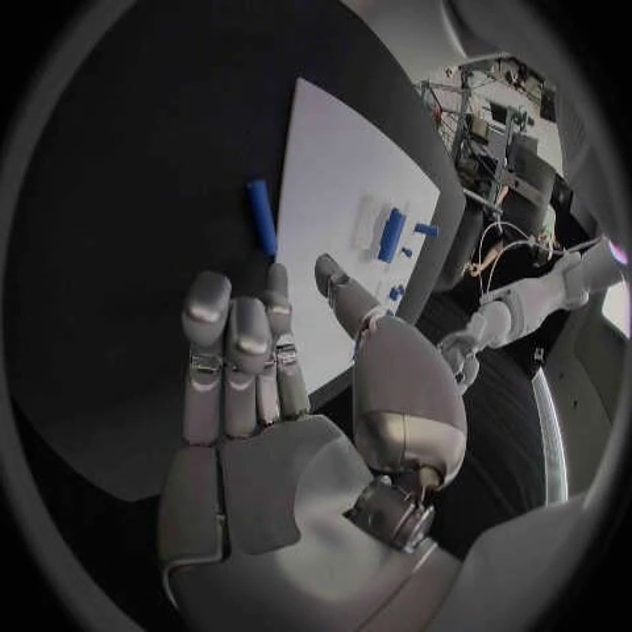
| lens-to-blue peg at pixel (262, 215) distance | 13 cm. |
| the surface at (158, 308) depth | 12 cm. |
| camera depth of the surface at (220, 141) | 9 cm. |
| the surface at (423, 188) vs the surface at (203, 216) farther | The surface at (423, 188). |
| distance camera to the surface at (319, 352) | 30 cm. |
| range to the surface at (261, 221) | 13 cm. |
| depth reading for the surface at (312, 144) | 13 cm. |
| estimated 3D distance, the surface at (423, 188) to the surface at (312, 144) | 25 cm. |
